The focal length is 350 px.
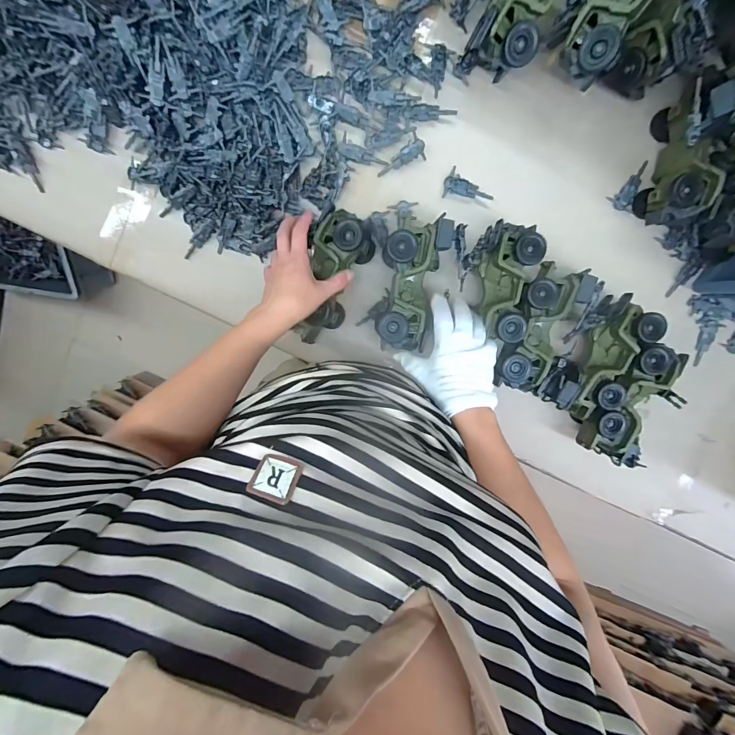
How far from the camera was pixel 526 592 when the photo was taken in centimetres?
21.7

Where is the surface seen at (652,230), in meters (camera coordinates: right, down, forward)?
(0.457, -0.219, 0.561)

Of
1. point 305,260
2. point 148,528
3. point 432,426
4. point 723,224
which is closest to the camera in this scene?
point 148,528

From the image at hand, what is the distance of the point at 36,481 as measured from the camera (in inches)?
8.34

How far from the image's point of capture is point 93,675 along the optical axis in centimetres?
11.8

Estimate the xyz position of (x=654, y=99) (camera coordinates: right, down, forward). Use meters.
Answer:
(0.434, -0.406, 0.529)

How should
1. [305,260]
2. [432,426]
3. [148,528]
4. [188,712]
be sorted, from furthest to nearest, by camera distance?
[305,260]
[432,426]
[148,528]
[188,712]

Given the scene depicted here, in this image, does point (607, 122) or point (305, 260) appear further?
point (607, 122)

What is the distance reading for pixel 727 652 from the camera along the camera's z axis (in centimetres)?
153.6

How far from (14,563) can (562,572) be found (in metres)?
0.41

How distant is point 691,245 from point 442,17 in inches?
20.22

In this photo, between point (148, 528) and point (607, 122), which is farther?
point (607, 122)

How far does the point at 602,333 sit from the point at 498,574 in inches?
18.30

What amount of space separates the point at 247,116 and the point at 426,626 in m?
0.64

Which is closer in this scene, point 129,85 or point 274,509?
point 274,509

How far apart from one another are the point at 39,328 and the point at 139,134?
1.28 meters

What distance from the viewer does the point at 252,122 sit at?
0.52 meters

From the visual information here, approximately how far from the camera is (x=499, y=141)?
0.53 meters

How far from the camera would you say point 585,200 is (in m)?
0.55

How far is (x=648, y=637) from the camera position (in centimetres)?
141.4

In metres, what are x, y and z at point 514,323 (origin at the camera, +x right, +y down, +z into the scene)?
(0.216, -0.065, 0.514)

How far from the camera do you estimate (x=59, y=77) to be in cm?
50.5

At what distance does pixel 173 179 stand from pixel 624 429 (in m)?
0.79
